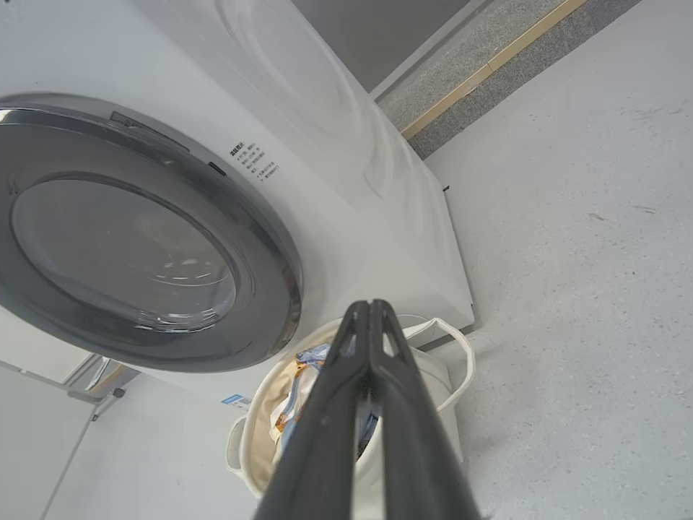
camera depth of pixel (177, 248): 55.1 centimeters
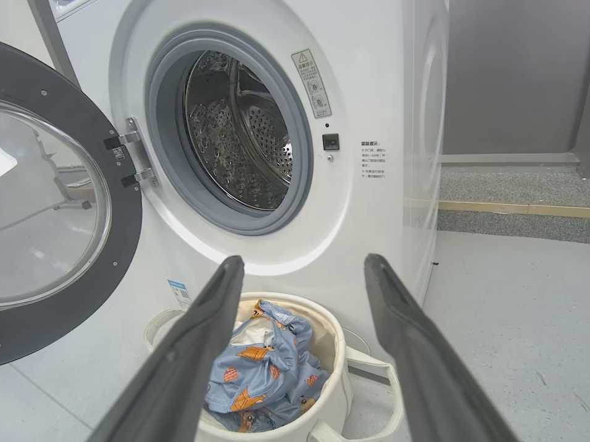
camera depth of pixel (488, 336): 65.3 centimeters
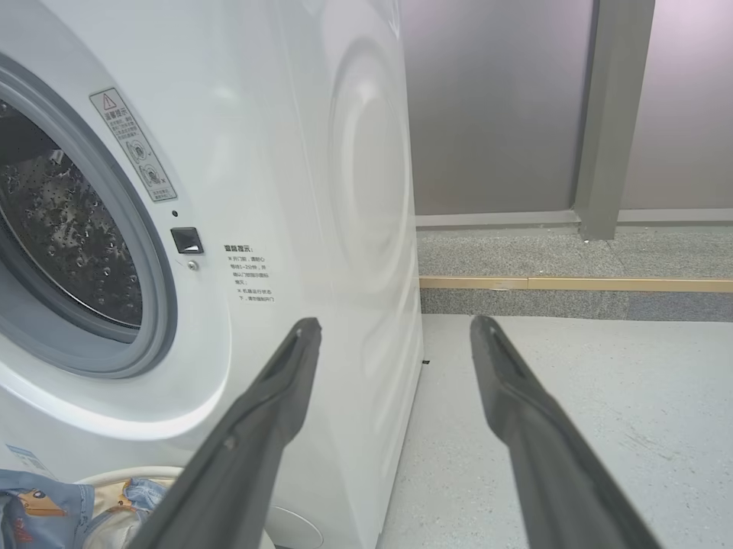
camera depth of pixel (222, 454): 6.9 centimeters
